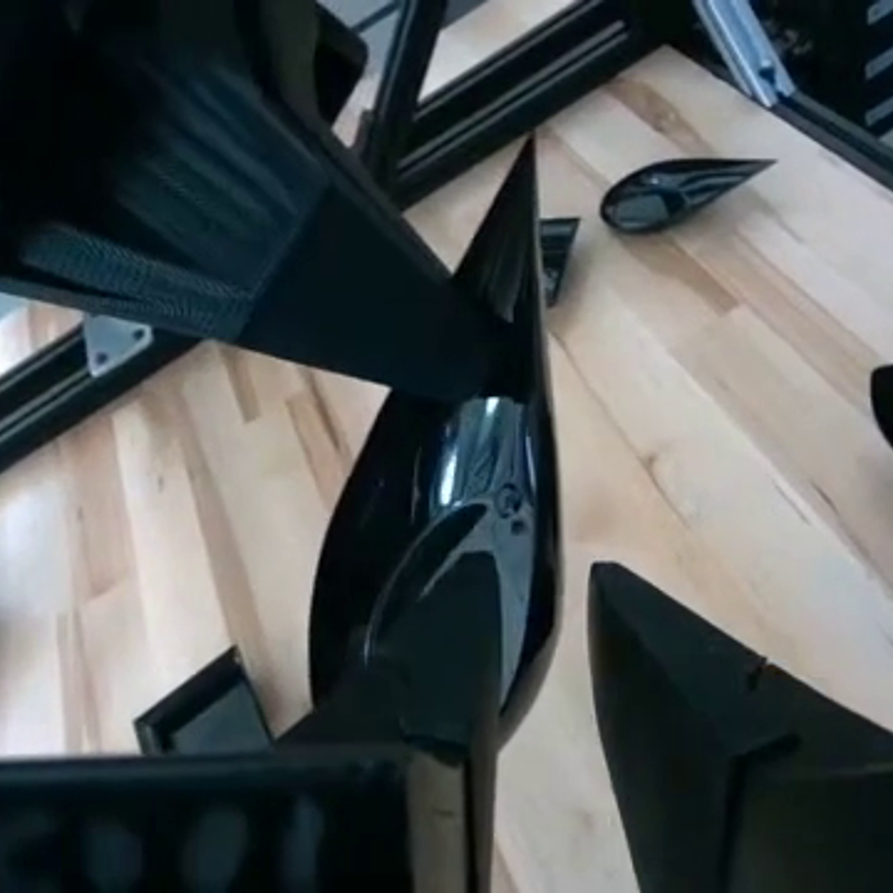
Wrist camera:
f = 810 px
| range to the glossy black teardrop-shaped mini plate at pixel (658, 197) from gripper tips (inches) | 15 |
